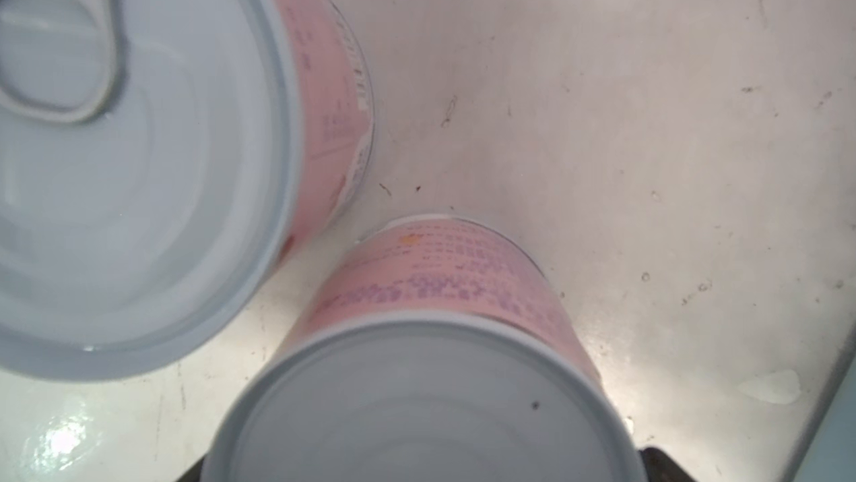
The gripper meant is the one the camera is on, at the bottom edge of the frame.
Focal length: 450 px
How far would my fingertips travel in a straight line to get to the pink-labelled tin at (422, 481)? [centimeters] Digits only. 2.2
